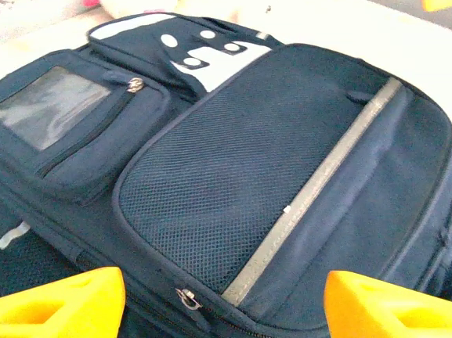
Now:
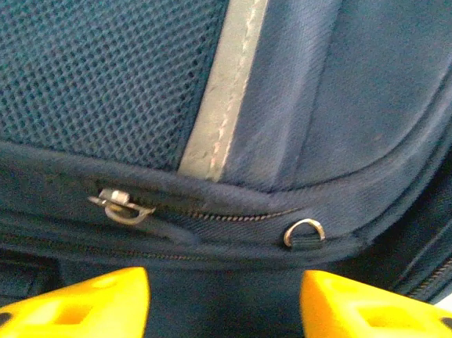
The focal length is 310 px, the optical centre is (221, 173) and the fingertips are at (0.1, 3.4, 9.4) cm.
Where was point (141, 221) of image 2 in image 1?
[194, 309]
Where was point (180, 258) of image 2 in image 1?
[193, 337]
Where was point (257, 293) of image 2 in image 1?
out of view
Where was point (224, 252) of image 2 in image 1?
out of view
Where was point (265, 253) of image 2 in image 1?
out of view
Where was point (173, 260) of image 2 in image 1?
[188, 337]
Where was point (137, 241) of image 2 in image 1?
[178, 316]
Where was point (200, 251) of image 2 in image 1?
out of view
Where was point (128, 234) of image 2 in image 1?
[177, 312]
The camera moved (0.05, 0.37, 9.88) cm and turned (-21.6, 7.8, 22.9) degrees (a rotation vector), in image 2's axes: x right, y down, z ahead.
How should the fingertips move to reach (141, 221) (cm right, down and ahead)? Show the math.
In image 1: (194, 309)
Lens distortion: small
Corrected for the turn = (194, 309) rotated by (21.6, -7.8, -22.9) degrees = (185, 195)
Disparity in x = 185 − 141 = 44 px
Pixels from centre = 185 − 221 = -36 px
Depth = (focal length × move right − pixels from centre × move ahead) / disparity = (310 × 0.05 − (-36) × 9.88) / 44 = (15.5 − (-355.68)) / 44 = 371.18 / 44 = 8.4 cm
Right of the camera = (x − centre x) × depth / focal length = (141 − 221) × 8.4 / 310 = -2.2 cm
Down from the camera = (y − centre y) × depth / focal length = (221 − 173) × 8.4 / 310 = 1.3 cm
Offset = (right, down, depth) − fingertips = (-2.2, 1.3, 8.4) − (0.1, 3.4, 9.4) = (-2.3, -2.1, -1.0) cm
Between the fingers? no
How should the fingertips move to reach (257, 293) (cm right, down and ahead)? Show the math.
In image 1: out of view, so can't triangulate
Estimated depth ≈ 10.6 cm
Right of the camera = (x − centre x) × depth / focal length = (257 − 221) × 10.6 / 310 = 1.2 cm
Down from the camera = (y − centre y) × depth / focal length = (293 − 173) × 10.6 / 310 = 4.1 cm
Offset = (right, down, depth) − fingertips = (1.2, 4.1, 10.6) − (0.1, 3.4, 9.4) = (1.1, 0.7, 1.2) cm
Between the fingers? maybe
